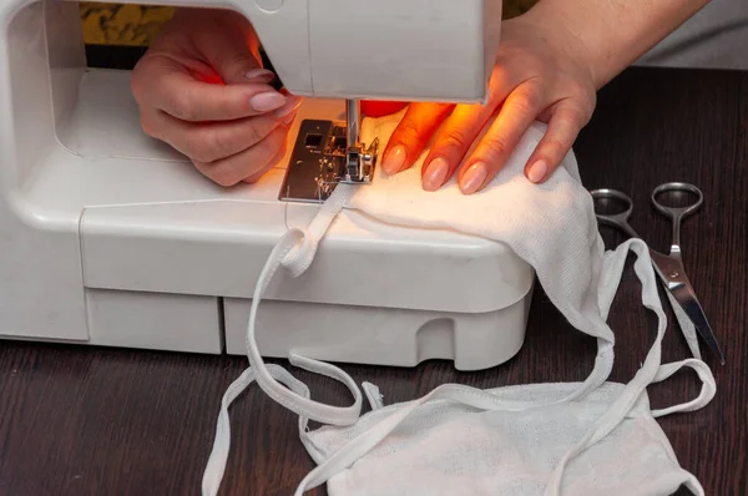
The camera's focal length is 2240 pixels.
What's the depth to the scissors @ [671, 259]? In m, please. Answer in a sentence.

The distance from the camera to the scissors @ [671, 259] is 1.321 m.

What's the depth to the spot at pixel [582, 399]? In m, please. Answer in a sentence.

The distance from the camera to the spot at pixel [582, 399] is 1.233 m.

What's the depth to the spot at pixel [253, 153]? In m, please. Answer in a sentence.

The distance from the camera to the spot at pixel [253, 153] is 1.249 m.

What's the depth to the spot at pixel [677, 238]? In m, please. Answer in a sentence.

The distance from the camera to the spot at pixel [677, 238] is 1.338 m.

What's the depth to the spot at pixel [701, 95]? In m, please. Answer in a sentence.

The distance from the camera to the spot at pixel [701, 95] is 1.493 m.

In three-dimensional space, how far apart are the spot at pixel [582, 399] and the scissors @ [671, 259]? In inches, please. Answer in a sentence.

The estimated distance from the scissors @ [671, 259] to the spot at pixel [582, 399] is 5.2 in.

